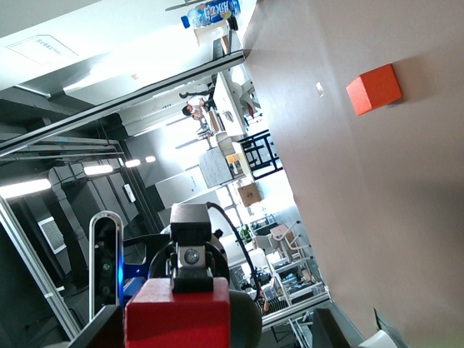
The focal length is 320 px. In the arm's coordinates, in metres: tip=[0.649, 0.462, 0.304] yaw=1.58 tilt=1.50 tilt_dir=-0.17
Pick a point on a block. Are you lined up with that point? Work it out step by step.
Block: pixel (177, 346)
Spot straight below the gripper: (220, 315)
Offset right in the picture ≈ 0.007 m (as if seen from straight overhead; perspective puts the point's pixel left of the landing spot)
Offset up in the picture ≈ -0.003 m
Picture right, in the arm's axes = (cos(yaw), sin(yaw)) = (cos(1.58), sin(1.58)) = (-0.009, 1.000)
Picture up, in the arm's axes = (-sin(yaw), cos(yaw)) = (-1.000, -0.009)
Move = offset right * picture right + offset up * picture up = 0.007 * (-0.009, 1.000) + (-0.003) * (-1.000, -0.009) = (0.003, 0.007) m
New position = tip + move = (0.649, 0.462) + (0.003, 0.007) = (0.652, 0.469) m
Length of the move = sqrt(0.003^2 + 0.007^2) = 0.008 m
Lined up (within 0.02 m)? 0.008 < 0.02, so yes
